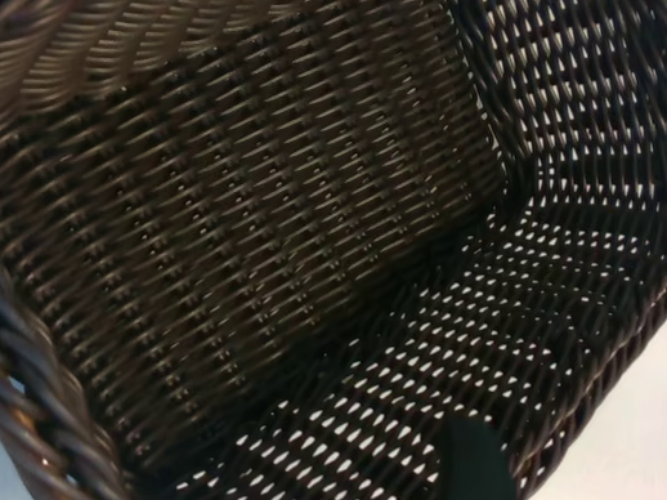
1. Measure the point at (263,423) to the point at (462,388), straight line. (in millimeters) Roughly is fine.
55 mm
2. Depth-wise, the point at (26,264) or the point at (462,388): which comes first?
the point at (26,264)
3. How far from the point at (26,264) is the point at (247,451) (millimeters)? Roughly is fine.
74 mm
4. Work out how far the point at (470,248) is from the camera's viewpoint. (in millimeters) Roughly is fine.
221 mm
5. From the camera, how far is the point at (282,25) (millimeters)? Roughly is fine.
189 mm
